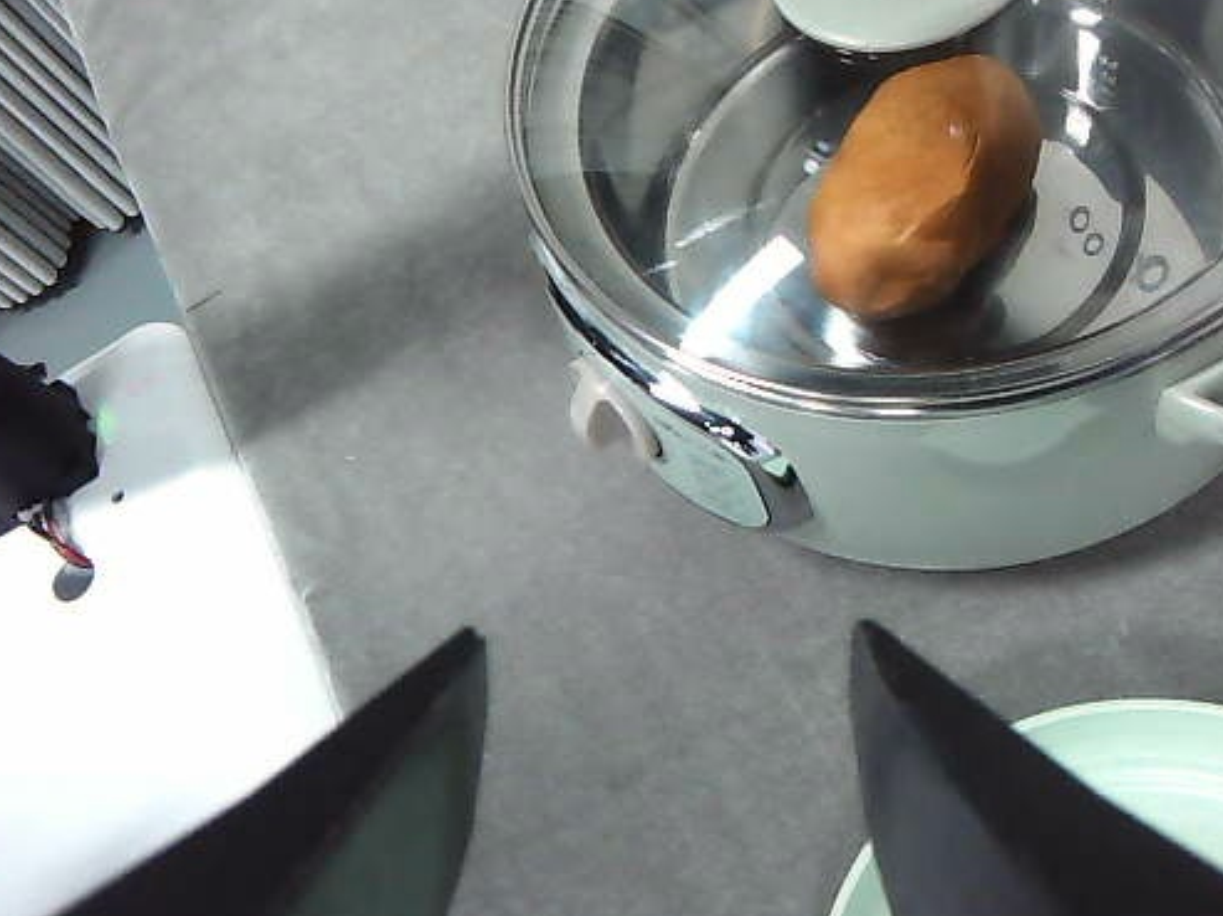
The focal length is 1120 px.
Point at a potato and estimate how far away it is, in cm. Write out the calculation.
Location: (926, 184)
Endpoints: (843, 307), (1003, 67)
Size in the image = √((1003 − 843)² + (307 − 67)²) = 288 px
Real size ≈ 8.9 cm
Depth = focal length × real size / size in the image = 1120 × 8.9 / 288 = 34.6 cm
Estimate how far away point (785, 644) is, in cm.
38.6
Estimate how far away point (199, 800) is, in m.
0.414
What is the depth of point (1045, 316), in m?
0.377
